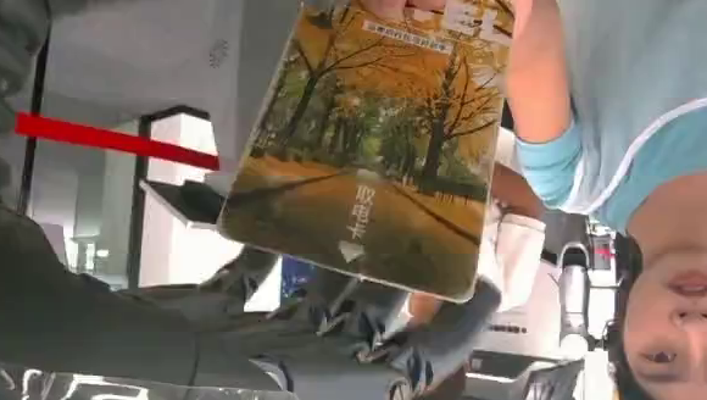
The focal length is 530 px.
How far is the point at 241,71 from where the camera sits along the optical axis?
1.535 m

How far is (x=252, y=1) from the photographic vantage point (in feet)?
5.172

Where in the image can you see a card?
(373, 148)

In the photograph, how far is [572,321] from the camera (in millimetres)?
1801

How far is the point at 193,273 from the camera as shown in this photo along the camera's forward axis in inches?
150.32

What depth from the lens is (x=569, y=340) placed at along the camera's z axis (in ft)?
5.893
